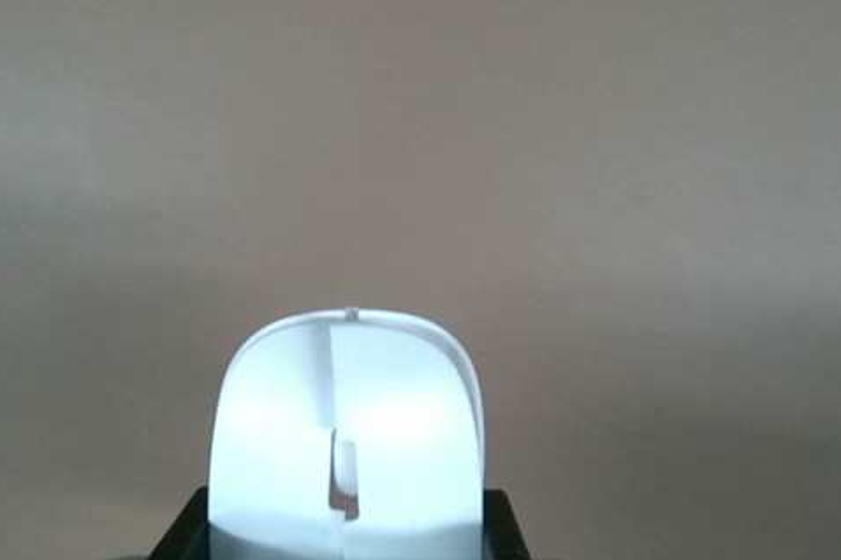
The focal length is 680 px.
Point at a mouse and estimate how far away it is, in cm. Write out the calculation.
Position in the image: (345, 481)
Edges: (210, 505), (481, 505)
Size in the image = 481 - 210 = 271 px
True size: about 5.2 cm
Depth = focal length * true size / size in the image = 680 * 5.2 / 271 = 13.0 cm
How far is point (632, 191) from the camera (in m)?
0.32
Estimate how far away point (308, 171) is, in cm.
31.9
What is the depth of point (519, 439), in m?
0.33
